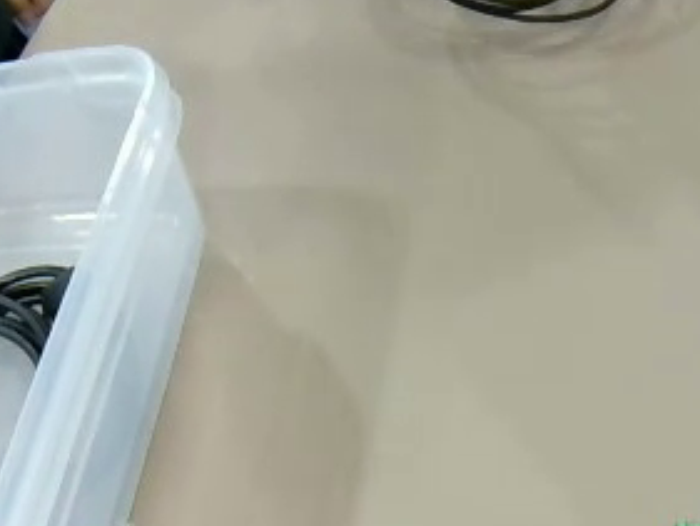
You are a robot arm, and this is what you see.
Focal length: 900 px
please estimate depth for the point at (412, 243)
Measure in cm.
46.6 centimetres

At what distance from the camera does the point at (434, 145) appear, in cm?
50.1 centimetres

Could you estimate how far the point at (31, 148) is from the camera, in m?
0.485 metres

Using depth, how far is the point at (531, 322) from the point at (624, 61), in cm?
18.8 centimetres

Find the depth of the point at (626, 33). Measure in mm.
524 millimetres

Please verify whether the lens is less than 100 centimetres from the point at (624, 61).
yes

